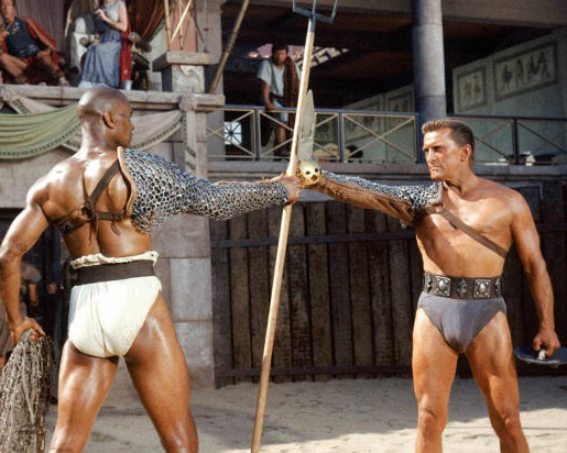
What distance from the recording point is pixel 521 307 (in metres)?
9.20

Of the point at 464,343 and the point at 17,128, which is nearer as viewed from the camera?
the point at 464,343

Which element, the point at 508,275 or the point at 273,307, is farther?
the point at 508,275

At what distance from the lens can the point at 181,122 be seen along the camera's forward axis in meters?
8.59

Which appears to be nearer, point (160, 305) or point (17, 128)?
point (160, 305)

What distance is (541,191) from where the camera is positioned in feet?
31.1

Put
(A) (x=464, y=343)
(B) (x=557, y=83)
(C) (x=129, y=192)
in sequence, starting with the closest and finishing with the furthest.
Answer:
(C) (x=129, y=192), (A) (x=464, y=343), (B) (x=557, y=83)

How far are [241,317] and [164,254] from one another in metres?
1.23

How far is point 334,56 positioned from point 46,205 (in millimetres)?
15184

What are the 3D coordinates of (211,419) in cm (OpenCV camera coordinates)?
(-62, 168, 726)

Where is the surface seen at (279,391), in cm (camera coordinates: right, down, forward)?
(-5, 167, 848)

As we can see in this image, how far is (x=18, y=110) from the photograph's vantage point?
783cm

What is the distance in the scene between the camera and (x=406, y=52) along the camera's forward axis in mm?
16470

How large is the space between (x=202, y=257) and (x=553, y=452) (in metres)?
3.97

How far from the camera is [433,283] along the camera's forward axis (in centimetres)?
402

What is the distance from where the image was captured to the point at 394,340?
916 centimetres

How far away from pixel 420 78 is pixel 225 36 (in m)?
4.58

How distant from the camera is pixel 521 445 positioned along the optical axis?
3908 mm

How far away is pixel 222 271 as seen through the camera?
9038 millimetres

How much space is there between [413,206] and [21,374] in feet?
6.38

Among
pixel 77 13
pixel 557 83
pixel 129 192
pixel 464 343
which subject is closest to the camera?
pixel 129 192

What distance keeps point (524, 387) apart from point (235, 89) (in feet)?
39.1

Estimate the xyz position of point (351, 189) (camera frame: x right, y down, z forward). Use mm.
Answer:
(310, -171, 3917)
